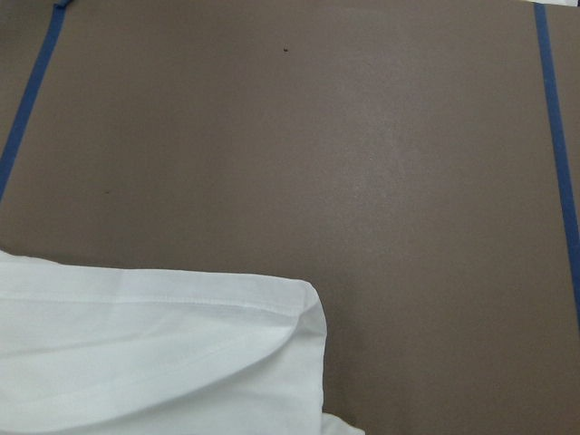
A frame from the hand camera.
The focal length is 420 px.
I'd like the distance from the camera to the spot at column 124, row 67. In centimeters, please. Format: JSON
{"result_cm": 32.5}
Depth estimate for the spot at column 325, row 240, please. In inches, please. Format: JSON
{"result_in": 11.1}
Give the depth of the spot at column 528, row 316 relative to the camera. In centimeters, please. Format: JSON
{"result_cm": 27.2}
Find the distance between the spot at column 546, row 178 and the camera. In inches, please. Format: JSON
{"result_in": 12.1}
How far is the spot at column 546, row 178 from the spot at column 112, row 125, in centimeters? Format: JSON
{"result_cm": 32.1}
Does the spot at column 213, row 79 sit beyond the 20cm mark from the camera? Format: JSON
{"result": true}
